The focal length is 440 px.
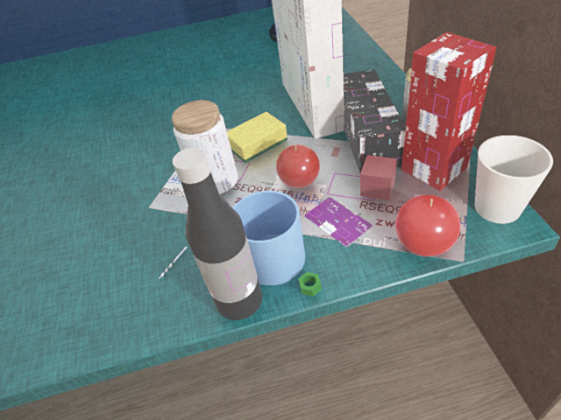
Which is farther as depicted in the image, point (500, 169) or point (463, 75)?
point (500, 169)

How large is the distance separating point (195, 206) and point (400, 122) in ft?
1.223

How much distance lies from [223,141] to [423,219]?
302mm

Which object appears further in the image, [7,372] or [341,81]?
[341,81]

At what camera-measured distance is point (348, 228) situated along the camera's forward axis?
610 millimetres

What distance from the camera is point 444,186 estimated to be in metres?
0.642

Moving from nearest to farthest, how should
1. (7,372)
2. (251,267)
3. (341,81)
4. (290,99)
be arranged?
(251,267) < (7,372) < (341,81) < (290,99)

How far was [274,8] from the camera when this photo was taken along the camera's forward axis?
77.9cm

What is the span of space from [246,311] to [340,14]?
43.3 cm

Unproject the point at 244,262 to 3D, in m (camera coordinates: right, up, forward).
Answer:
(-0.039, -0.058, 0.473)

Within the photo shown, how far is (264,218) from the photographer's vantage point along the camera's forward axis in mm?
592

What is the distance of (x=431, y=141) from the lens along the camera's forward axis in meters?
0.597

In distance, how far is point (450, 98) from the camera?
53.5cm

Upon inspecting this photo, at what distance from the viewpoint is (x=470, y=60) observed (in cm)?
51.0

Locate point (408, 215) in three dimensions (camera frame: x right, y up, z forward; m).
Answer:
(0.157, -0.007, 0.529)

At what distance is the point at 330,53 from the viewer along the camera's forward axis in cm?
66.0

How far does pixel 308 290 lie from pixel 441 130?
10.79 inches
